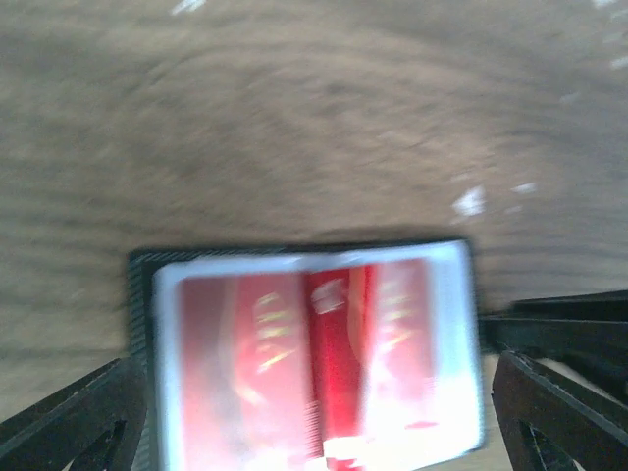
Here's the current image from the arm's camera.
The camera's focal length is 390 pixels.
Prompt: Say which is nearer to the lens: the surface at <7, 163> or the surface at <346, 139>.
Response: The surface at <7, 163>

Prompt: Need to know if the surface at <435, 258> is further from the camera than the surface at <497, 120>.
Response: No

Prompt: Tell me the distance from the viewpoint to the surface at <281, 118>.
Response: 167 millimetres

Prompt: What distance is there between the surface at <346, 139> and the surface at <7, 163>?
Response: 130 millimetres

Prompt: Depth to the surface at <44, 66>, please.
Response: 135 millimetres

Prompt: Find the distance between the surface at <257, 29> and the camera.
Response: 166 millimetres

